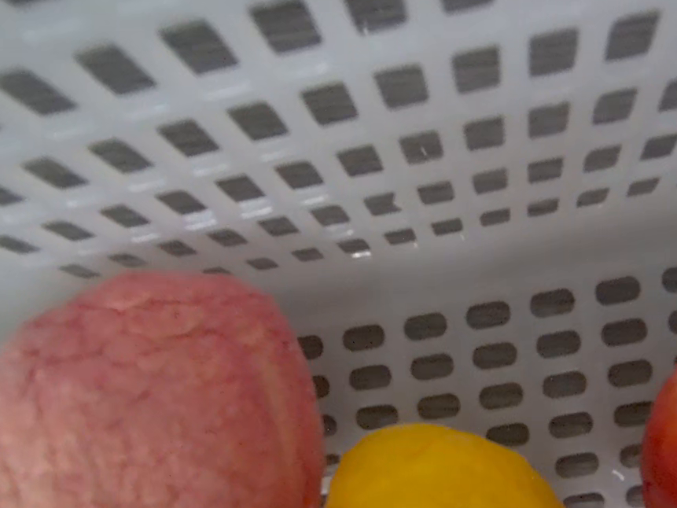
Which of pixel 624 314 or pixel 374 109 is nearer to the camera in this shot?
pixel 374 109

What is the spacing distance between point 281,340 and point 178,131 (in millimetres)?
38

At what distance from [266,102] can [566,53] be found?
3.9cm

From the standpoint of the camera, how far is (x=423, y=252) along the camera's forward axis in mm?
121

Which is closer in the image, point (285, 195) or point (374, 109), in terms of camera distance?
point (374, 109)

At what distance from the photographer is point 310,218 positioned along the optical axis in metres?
0.10

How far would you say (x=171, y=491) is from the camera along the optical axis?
83 mm

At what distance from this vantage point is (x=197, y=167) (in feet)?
0.29

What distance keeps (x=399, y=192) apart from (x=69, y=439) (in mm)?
61

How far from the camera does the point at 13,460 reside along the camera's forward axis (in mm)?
85

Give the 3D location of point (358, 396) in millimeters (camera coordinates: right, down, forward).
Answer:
(5, 33, 130)

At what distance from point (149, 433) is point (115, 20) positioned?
2.05 inches

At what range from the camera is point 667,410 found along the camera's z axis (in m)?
0.08

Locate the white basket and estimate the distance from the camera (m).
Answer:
[474,107], 0.076 m

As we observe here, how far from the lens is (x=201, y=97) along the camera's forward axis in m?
0.07

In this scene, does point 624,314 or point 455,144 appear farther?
point 624,314

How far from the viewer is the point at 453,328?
0.12 metres

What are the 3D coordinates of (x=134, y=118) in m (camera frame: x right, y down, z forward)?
(-0.024, -0.015, 0.078)
